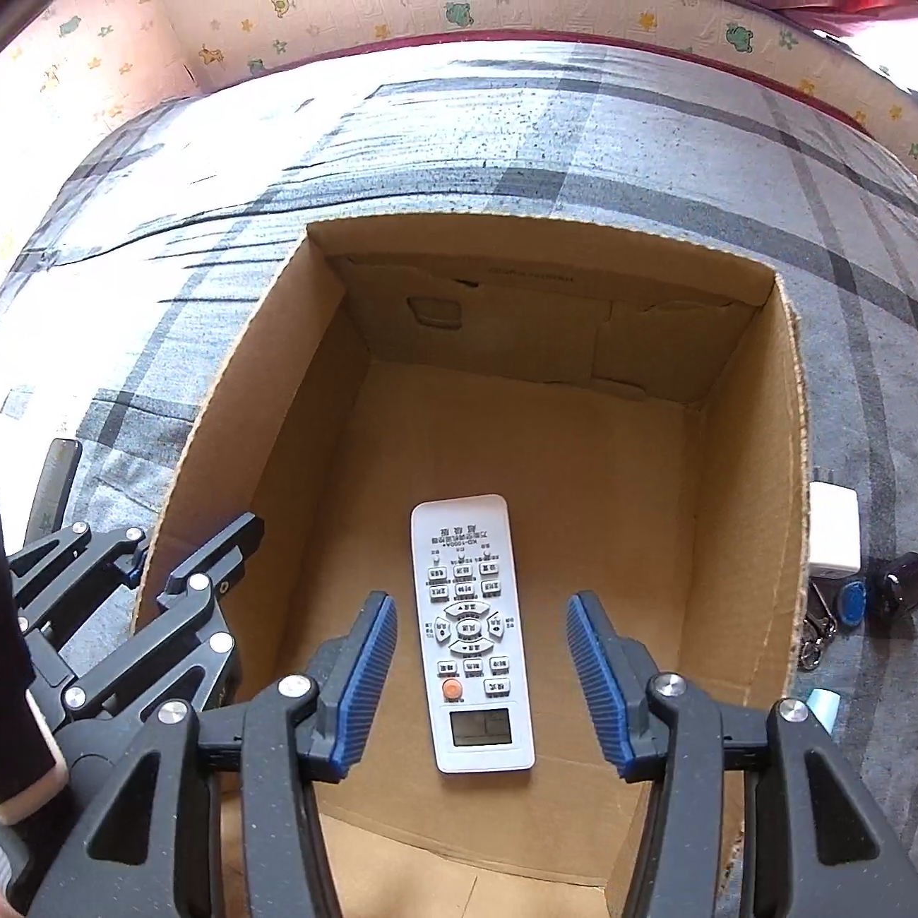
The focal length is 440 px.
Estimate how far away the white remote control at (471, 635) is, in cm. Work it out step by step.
Real size ≈ 4.6 cm
Edge pixels: (421, 641), (521, 630)
Size in pixels = √((521 − 421)² + (641 − 630)²) = 101 px
Depth = focal length × real size ÷ size in pixels = 440 × 4.6 ÷ 101 = 20.0 cm
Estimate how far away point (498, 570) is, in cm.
19.5
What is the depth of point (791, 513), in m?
0.11
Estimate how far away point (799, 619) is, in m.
0.10
